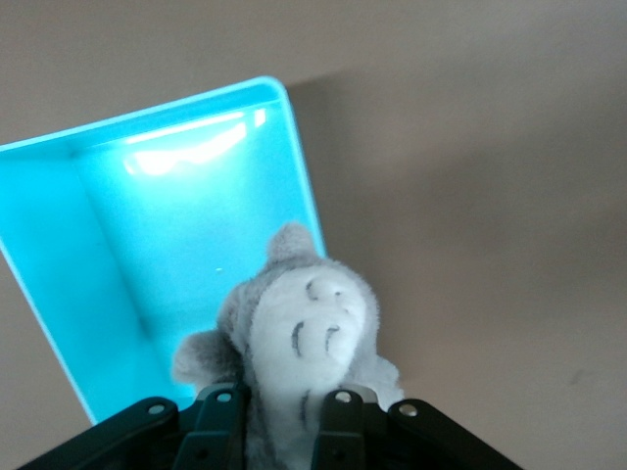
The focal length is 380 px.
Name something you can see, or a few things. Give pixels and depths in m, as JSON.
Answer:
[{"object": "grey plush", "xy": [299, 332], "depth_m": 0.119}]

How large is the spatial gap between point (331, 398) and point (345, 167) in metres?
0.259

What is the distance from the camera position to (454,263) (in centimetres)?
37.9

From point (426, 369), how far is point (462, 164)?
228 millimetres

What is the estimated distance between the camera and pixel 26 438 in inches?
19.25

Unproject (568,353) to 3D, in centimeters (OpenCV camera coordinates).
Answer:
(27.3, 12.4, 40.8)

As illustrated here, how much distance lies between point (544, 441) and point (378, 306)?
27.3cm

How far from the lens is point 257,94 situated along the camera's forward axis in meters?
0.279

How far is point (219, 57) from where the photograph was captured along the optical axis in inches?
12.81

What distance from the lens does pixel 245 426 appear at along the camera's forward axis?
0.408 ft

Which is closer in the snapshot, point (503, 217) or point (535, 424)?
point (503, 217)

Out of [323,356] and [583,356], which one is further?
[583,356]

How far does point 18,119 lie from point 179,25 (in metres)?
0.180

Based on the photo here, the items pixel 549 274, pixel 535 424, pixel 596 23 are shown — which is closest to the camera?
pixel 596 23

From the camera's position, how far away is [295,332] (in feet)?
0.392

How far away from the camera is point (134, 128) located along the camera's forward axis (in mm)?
318

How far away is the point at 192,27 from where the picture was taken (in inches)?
12.54

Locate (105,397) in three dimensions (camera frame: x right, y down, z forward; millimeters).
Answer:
(-201, 150, 357)
